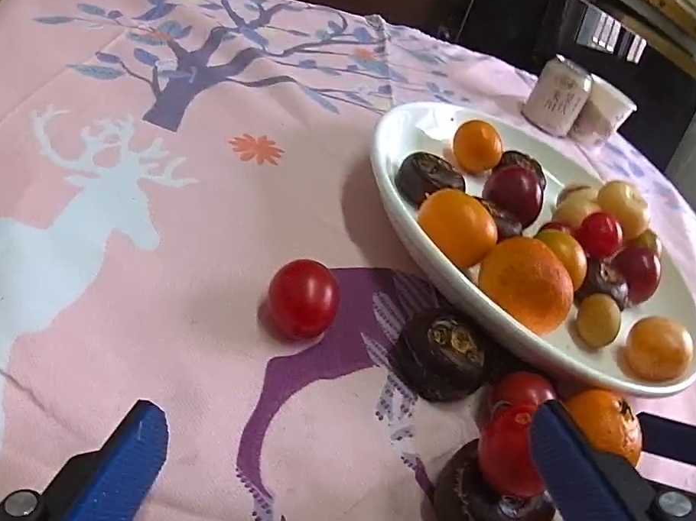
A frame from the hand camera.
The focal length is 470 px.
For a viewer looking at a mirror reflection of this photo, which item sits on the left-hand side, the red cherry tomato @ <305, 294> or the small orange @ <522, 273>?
the small orange
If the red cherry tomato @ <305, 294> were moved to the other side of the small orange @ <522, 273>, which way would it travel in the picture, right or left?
right
